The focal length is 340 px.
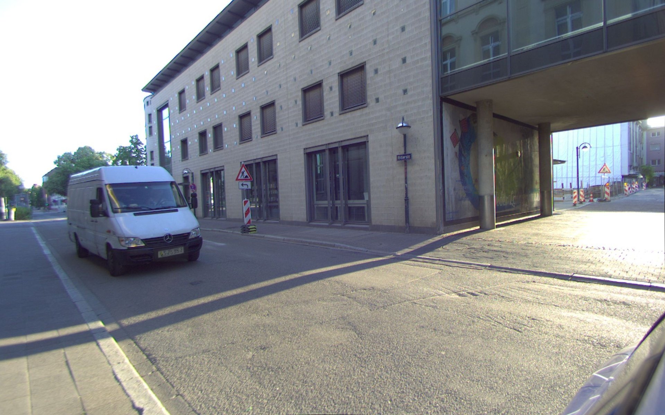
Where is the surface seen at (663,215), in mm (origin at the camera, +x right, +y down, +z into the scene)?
(13096, 473, 13437)

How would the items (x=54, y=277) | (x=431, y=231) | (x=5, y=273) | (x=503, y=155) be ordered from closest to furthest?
(x=54, y=277) → (x=5, y=273) → (x=431, y=231) → (x=503, y=155)

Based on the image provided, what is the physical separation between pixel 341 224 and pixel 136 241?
27.0 ft

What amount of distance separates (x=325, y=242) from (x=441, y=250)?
369 cm

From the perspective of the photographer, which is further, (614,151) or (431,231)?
(614,151)

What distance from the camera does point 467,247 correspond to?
8.70 m

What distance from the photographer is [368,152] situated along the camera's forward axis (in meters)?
12.7

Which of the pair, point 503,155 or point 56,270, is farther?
point 503,155

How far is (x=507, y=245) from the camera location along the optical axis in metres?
8.37

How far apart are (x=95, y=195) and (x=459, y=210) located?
10.4 meters

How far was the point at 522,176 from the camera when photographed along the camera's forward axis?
15.4 meters

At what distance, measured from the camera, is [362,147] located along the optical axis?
14.9m

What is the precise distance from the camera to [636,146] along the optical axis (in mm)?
68602

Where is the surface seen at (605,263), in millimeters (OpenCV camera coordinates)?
(5094, 1055, 6298)

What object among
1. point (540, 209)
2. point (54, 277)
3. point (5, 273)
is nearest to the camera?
point (54, 277)

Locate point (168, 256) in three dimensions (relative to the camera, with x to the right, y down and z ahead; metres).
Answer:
(-3.44, 1.10, 7.42)

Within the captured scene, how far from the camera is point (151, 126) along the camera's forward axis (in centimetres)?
3225

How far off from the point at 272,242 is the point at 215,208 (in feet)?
40.4

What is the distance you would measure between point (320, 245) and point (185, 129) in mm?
19655

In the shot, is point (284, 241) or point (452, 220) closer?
point (452, 220)

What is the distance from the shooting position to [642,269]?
19.3 feet

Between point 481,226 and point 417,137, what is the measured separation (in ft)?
13.2

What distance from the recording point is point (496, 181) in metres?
13.5
